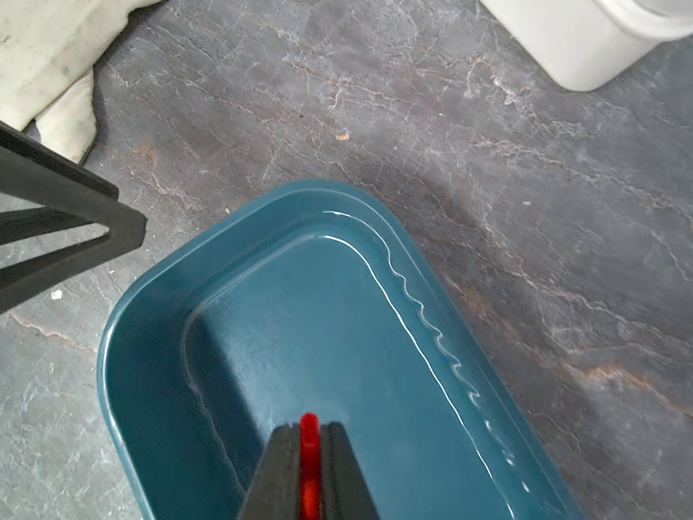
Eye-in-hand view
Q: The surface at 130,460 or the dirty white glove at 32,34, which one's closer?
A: surface at 130,460
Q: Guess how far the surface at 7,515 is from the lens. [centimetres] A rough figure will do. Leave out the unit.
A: 23
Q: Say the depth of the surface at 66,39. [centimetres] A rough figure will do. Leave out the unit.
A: 24
